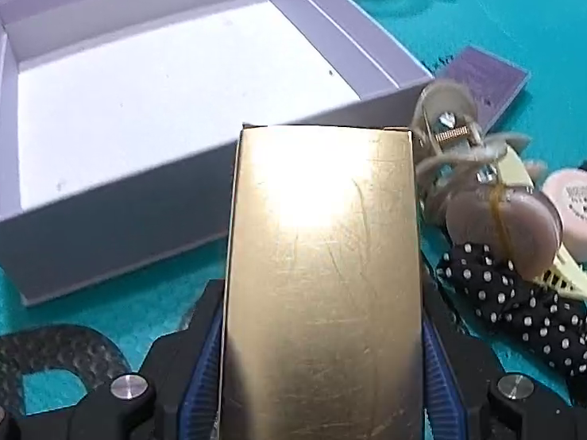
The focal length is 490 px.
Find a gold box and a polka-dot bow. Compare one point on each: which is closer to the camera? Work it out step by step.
Gold box: at (323, 337), depth ≈ 9.9 cm
Polka-dot bow: at (526, 318), depth ≈ 18.6 cm
Compare the depths: 9.9 < 18.6
Answer: gold box
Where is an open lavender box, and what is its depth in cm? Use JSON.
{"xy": [192, 187], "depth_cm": 20.0}
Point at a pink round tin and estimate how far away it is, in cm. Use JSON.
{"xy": [585, 206], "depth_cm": 22.4}
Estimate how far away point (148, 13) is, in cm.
35.6
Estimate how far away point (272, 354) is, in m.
0.098
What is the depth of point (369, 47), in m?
0.275
